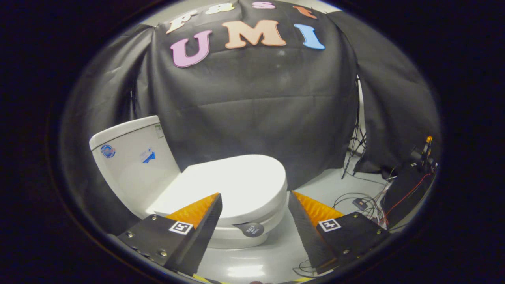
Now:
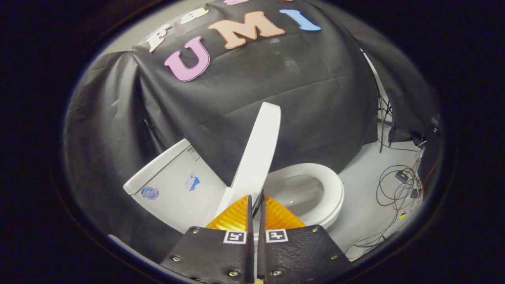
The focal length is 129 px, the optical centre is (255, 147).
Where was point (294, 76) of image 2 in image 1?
[275, 86]
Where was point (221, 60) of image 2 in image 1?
[217, 56]
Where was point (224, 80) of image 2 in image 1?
[212, 75]
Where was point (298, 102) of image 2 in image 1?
[270, 111]
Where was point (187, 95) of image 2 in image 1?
[175, 79]
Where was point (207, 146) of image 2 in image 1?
[174, 132]
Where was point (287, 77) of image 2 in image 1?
[268, 86]
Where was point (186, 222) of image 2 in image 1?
[128, 191]
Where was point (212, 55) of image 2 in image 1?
[212, 50]
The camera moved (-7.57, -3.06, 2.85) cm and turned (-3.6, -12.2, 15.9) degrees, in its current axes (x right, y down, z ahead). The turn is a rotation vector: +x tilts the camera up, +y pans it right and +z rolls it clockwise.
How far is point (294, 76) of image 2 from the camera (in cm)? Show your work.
Match in image 1: (275, 86)
Lens distortion: too large to triangulate
Depth by eye ≈ 54.7 cm
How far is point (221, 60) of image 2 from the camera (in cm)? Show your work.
Match in image 1: (217, 56)
Lens distortion: too large to triangulate
Depth by eye ≈ 53.9 cm
